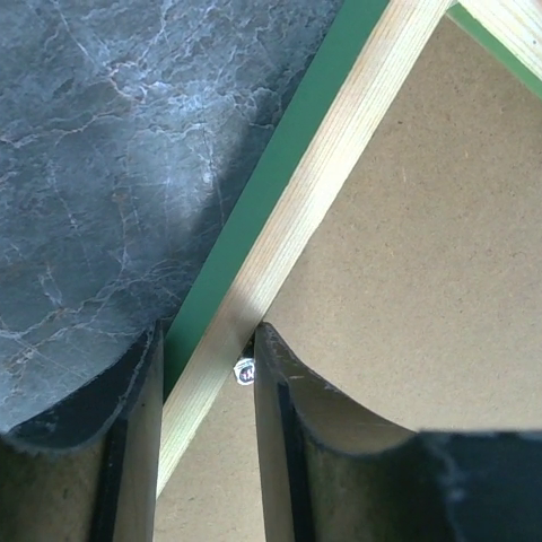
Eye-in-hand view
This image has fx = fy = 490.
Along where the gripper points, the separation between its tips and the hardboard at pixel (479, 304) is 2.5 cm.
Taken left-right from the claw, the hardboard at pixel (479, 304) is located 10.0 cm right.
